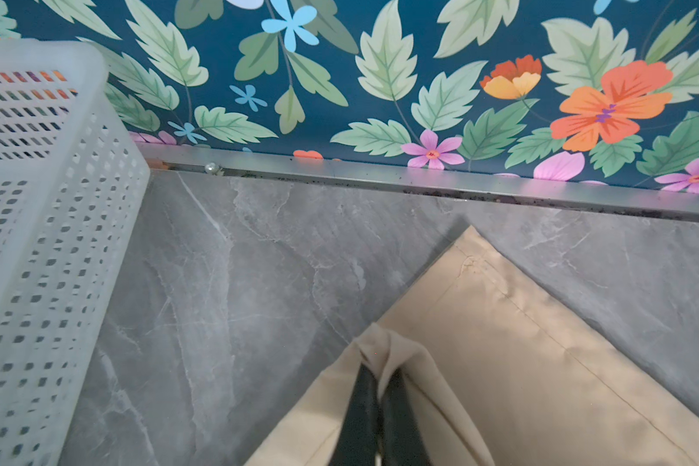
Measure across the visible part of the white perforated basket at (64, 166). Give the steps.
Real size ≈ 26.4 cm
Edge pixels: (65, 42), (65, 437)
Size in pixels = 437 - 42 = 395 px
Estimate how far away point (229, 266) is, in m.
0.254
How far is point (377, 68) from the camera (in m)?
0.214
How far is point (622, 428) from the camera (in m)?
0.202
